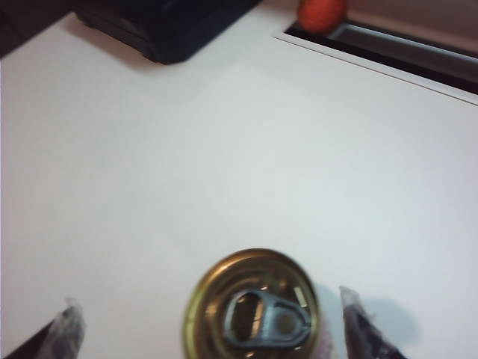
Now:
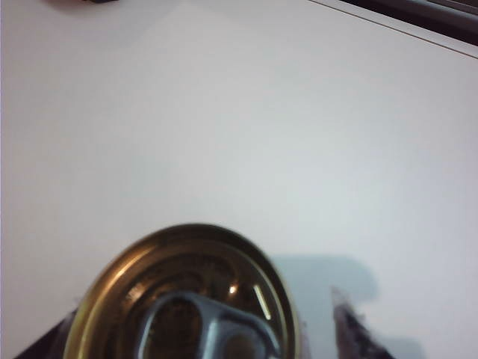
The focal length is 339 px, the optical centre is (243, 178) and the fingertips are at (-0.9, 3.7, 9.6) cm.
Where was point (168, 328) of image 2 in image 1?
[244, 310]
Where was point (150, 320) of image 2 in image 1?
[233, 305]
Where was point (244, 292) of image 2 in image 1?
[289, 290]
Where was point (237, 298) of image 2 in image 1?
[284, 294]
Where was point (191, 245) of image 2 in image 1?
[259, 260]
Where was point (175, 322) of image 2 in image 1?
[248, 307]
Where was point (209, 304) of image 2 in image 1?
[268, 297]
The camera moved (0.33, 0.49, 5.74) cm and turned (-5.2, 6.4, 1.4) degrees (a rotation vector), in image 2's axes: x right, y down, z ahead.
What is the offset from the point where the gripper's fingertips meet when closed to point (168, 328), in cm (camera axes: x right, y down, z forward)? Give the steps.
Match in image 1: (244, 310)
Lens distortion: small
Corrected for the turn = (244, 310) rotated by (5.2, -6.4, -1.4) degrees = (209, 277)
Shift in y = 277 - 328 = -51 px
Pixels from centre = 277 - 178 = 99 px
Depth = (focal length · move down - pixels from centre · move ahead) / shift = (339 · 0.49 - 99 · 5.74) / (-51) = (166.11 - 568.26) / (-51) = -402.15 / (-51) = 7.9 cm
Right of the camera = (x - centre x) · depth / focal length = (168 - 243) · 7.9 / 339 = -1.7 cm
Down from the camera = (y - centre y) · depth / focal length = (328 - 178) · 7.9 / 339 = 3.5 cm
Offset = (right, down, depth) - fingertips = (-1.7, 3.5, 7.9) - (-0.9, 3.7, 9.6) = (-0.8, -0.2, -1.7) cm
Between the fingers? maybe
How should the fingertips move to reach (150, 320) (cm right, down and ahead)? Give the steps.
Match in image 1: (233, 305)
Lens distortion: small
Corrected for the turn = (233, 305) rotated by (5.2, -6.4, -1.4) degrees = (198, 273)
Shift in x = 198 - 150 = 48 px
Pixels from centre = 198 - 243 = -45 px
Depth = (focal length · move right - pixels from centre · move ahead) / shift = (339 · 0.33 - (-45) · 5.74) / 48 = (111.87 - (-258.3)) / 48 = 370.17 / 48 = 7.7 cm
Right of the camera = (x - centre x) · depth / focal length = (150 - 243) · 7.7 / 339 = -2.1 cm
Down from the camera = (y - centre y) · depth / focal length = (320 - 178) · 7.7 / 339 = 3.2 cm
Offset = (right, down, depth) - fingertips = (-2.1, 3.2, 7.7) - (-0.9, 3.7, 9.6) = (-1.2, -0.5, -1.9) cm
Between the fingers? maybe
